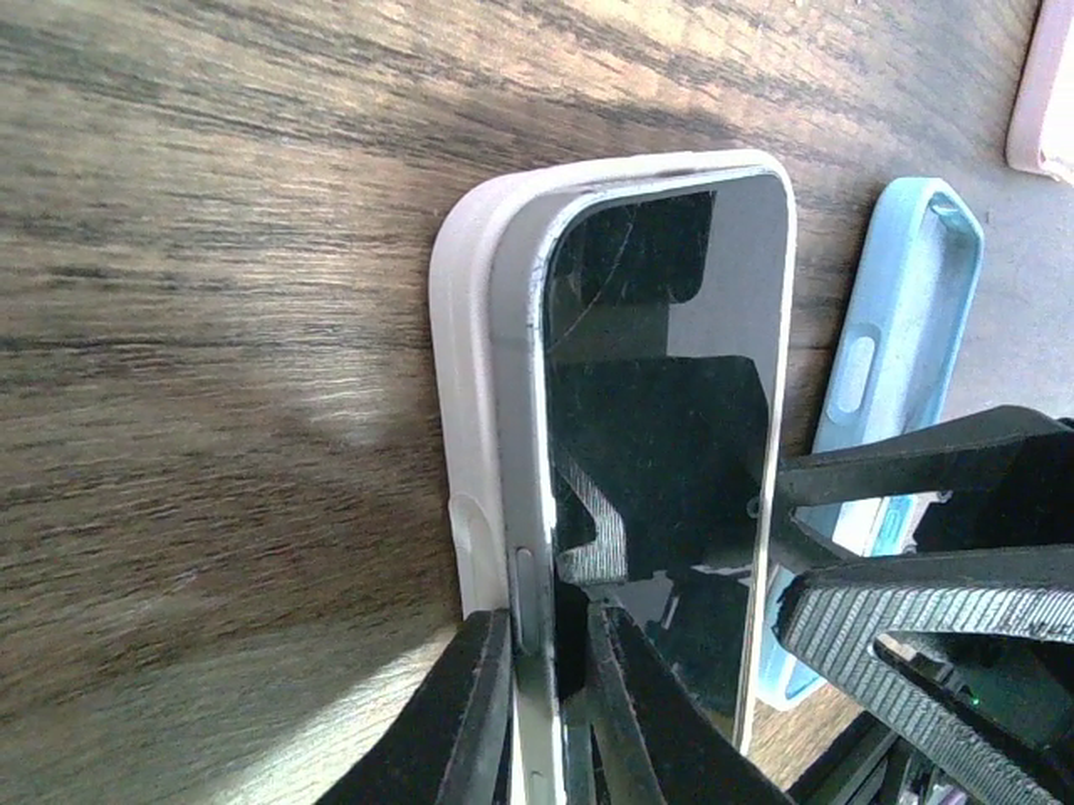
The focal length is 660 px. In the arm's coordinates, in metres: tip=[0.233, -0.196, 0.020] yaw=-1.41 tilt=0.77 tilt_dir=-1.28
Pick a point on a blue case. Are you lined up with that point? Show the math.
Blue case: pixel (912, 244)
Where the gripper would land if it went straight down: (547, 647)
Error right in the image ≈ 0.129 m
Error up in the image ≈ 0.047 m
Image right, in the arm's axes = (cos(yaw), sin(yaw)) = (cos(-1.41), sin(-1.41)) = (0.160, -0.987)
Image up, in the arm's axes = (-sin(yaw), cos(yaw)) = (0.987, 0.160)
Move = error right · image right + error up · image up = 0.129 · (0.160, -0.987) + 0.047 · (0.987, 0.160) = (0.067, -0.120) m
New position = tip + move = (0.233, -0.196) + (0.067, -0.120) = (0.300, -0.316) m
Distance to move = √(0.067² + (-0.120)²) = 0.137 m
Lined up (within 0.02 m)? 0.137 ≥ 0.02, so no
